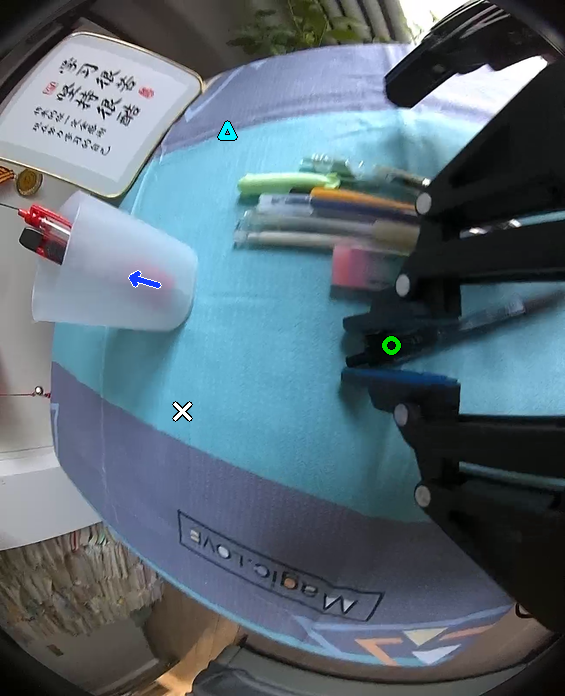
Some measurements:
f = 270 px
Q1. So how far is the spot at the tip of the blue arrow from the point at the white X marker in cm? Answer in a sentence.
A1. It's about 9.3 cm.

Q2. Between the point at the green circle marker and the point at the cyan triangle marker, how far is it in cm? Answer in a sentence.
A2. My estimate is 22.0 cm.

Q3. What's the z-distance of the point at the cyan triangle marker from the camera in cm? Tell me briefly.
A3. 17.2 cm or so.

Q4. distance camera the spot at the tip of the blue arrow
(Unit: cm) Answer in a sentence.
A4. The depth is 12.1 cm.

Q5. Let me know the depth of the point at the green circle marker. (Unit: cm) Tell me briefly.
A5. Approximately 11.0 cm.

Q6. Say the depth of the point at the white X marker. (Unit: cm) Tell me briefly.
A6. Roughly 16.7 cm from the viewpoint.

